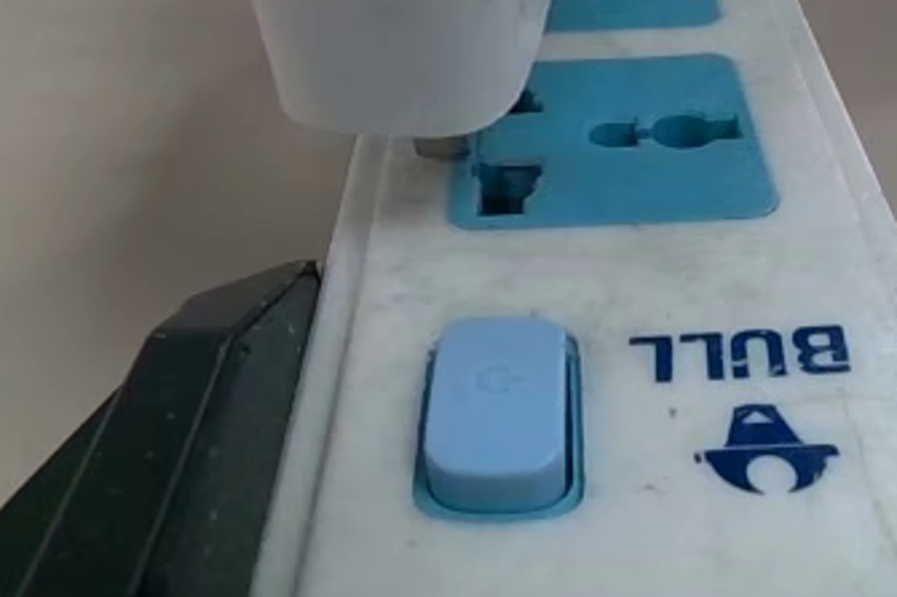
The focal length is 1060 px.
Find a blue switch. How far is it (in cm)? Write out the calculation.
Position in the image: (499, 440)
Edges: (424, 417), (577, 417)
Apparent size = 577 - 424 = 153 px
Physical size: about 1.1 cm
Depth = focal length * physical size / apparent size = 1060 * 1.1 / 153 = 7.6 cm
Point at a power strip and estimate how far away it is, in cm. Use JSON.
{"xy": [785, 579], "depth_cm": 7.1}
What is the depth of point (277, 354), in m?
0.087
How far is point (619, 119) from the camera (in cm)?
12.0
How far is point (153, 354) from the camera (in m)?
0.080
